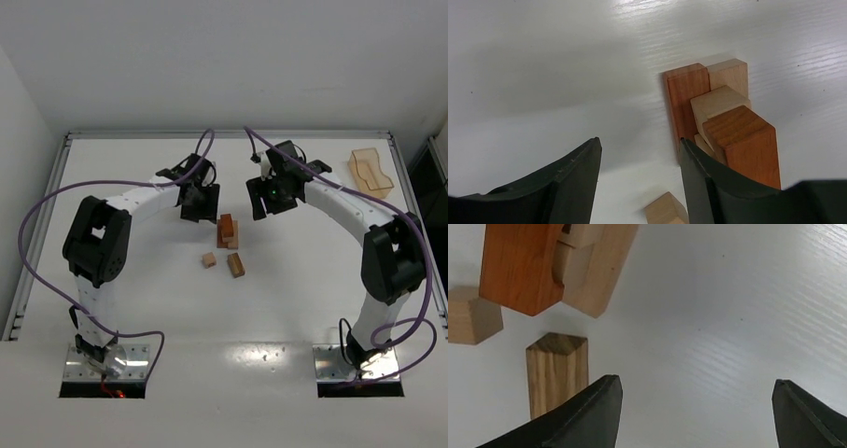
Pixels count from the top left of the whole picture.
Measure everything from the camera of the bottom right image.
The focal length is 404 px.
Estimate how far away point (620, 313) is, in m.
0.264
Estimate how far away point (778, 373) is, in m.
0.261
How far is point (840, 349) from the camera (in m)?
0.249
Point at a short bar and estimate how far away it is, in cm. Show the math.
Location: (557, 370)
Endpoints: (527, 376), (589, 374)
Size in pixels = √((589 - 527)² + (376 - 374)²) = 62 px
Actual size ≈ 3.9 cm
Distance from the camera = focal length · actual size / size in pixels = 404 · 3.9 / 62 = 25.4 cm
